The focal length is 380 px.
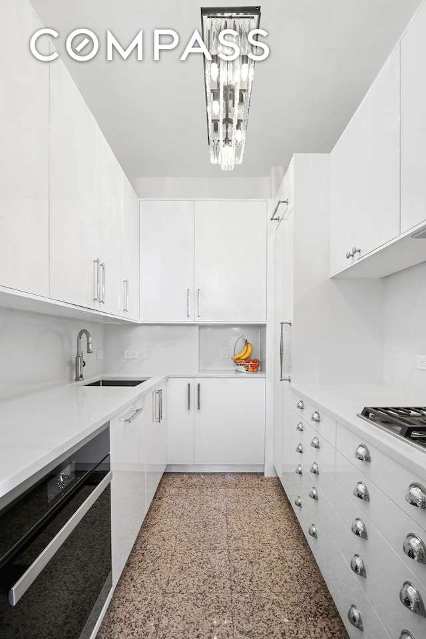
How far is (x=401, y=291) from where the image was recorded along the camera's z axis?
214cm

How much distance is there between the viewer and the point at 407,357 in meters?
2.07

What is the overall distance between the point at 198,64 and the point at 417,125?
1.39 meters

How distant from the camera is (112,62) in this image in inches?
84.1

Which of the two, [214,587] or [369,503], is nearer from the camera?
[369,503]

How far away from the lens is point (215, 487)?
112 inches

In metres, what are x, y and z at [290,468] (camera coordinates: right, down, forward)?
(0.49, 0.94, 2.36)

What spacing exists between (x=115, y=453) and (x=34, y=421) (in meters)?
0.40

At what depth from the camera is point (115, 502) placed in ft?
5.03

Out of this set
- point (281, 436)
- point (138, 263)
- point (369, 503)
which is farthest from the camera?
point (138, 263)

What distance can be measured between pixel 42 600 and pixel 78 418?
0.56 metres

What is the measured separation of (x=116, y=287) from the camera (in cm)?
246

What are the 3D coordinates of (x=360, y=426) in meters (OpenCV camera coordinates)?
(0.49, 0.35, 1.25)

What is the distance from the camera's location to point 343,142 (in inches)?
82.7

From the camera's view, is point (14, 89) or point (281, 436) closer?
point (14, 89)

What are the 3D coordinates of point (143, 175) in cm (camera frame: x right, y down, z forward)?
(-66, -137, 358)

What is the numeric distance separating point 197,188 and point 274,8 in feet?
6.30

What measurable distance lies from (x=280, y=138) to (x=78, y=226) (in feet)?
6.37

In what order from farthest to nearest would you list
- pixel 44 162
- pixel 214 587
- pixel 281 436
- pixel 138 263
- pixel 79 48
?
pixel 138 263 → pixel 281 436 → pixel 79 48 → pixel 214 587 → pixel 44 162

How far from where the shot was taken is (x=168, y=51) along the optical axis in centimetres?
205

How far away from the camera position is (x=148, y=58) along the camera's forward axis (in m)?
2.10

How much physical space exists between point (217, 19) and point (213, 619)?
2.44 meters

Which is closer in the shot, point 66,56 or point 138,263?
point 66,56
